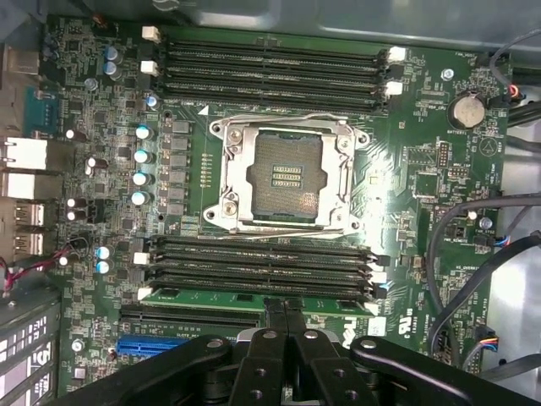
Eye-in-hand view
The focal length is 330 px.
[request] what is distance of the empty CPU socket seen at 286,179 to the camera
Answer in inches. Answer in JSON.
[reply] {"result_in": 8.4}
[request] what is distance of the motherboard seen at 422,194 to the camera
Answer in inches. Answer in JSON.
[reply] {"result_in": 8.6}
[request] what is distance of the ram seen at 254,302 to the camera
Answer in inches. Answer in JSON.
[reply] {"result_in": 7.9}
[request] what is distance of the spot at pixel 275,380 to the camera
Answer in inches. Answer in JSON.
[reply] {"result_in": 3.1}
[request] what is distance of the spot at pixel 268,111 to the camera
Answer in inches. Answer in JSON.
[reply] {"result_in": 8.4}
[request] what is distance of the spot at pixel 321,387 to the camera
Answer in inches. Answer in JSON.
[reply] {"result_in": 2.9}
